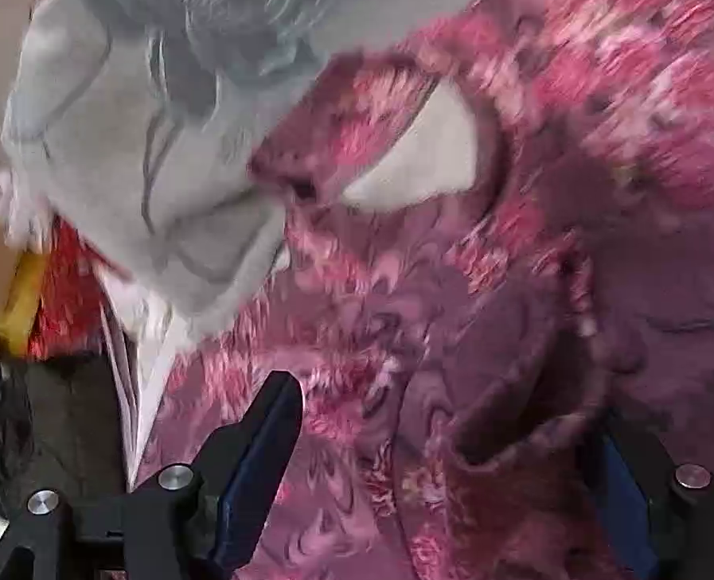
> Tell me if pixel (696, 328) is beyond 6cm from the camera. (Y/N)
Y
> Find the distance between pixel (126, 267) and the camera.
36.6cm
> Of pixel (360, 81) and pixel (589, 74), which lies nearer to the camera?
pixel (589, 74)
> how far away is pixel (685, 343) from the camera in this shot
9.5cm
